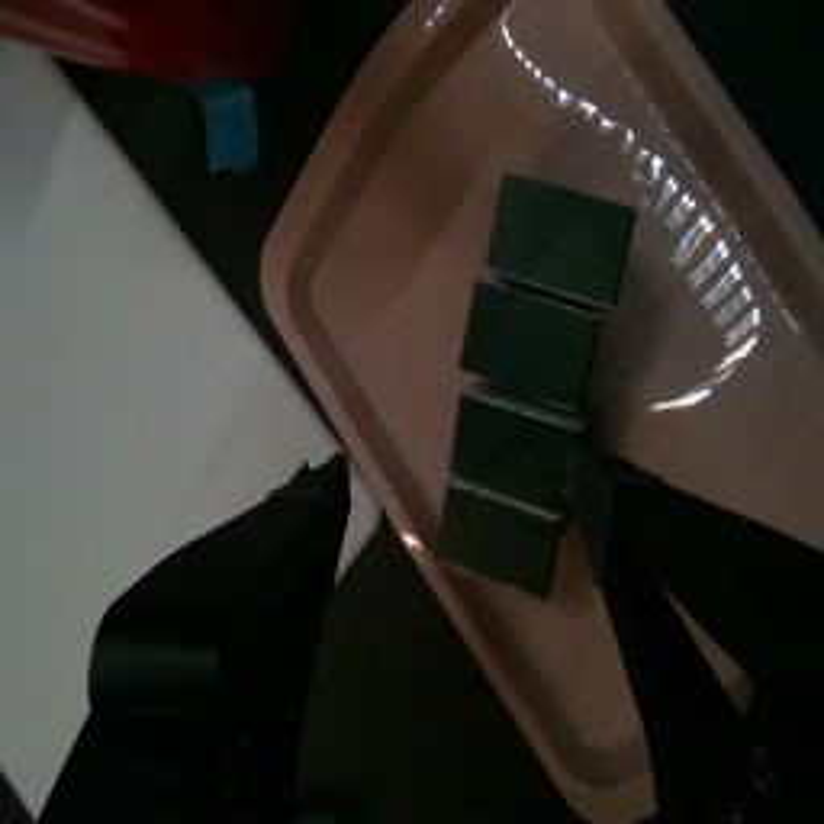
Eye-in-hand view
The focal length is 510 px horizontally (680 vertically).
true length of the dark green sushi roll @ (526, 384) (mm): 37
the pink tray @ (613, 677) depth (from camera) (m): 0.193
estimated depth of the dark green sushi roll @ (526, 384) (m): 0.154
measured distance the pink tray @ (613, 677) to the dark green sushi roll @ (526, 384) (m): 0.101
